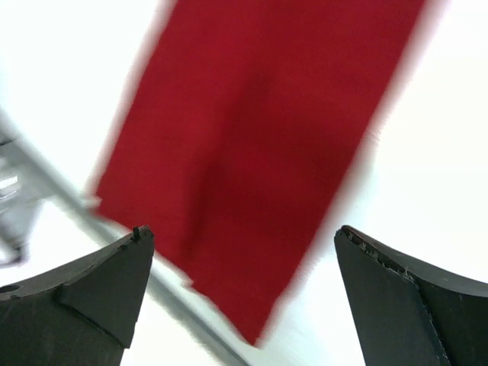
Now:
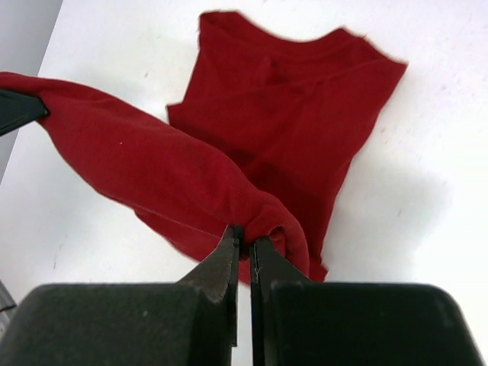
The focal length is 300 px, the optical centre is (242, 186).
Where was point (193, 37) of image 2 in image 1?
out of view
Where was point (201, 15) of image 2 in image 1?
out of view
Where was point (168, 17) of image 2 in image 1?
out of view
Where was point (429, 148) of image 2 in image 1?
out of view
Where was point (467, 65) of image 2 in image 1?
out of view
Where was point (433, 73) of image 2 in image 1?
out of view
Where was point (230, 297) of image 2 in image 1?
on the gripper
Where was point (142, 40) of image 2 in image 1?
out of view
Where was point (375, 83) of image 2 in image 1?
out of view
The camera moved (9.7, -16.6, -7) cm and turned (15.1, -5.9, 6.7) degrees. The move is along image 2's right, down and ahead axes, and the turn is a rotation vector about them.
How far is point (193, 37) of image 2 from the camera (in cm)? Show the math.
In image 1: out of view, so can't triangulate
Depth ≈ 38.5 cm
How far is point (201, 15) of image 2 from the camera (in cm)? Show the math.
In image 1: out of view, so can't triangulate
Depth ≈ 37.3 cm
